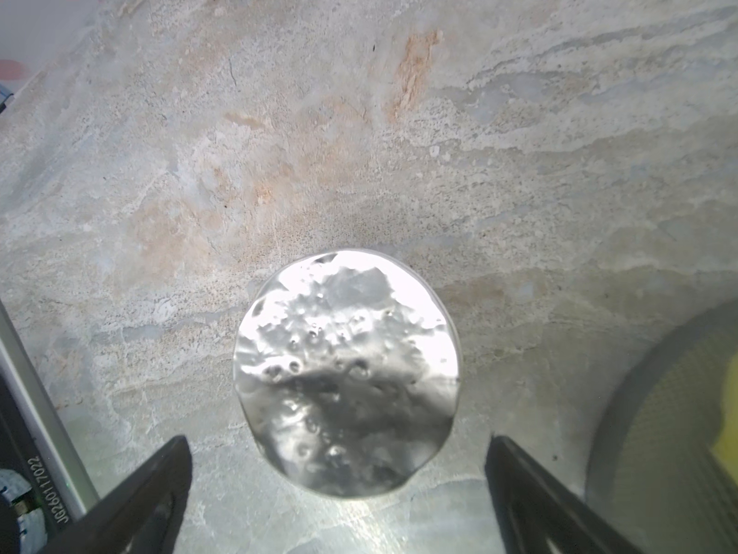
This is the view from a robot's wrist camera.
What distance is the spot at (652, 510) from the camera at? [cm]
14.7
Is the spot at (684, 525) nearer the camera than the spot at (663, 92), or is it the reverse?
spot at (684, 525)
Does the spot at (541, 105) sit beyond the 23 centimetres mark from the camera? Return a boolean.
false
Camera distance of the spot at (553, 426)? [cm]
16.3
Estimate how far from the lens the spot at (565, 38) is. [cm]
18.1
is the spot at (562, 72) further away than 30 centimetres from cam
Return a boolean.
false
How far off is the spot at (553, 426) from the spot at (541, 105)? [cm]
15.9
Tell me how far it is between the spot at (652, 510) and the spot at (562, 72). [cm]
20.5
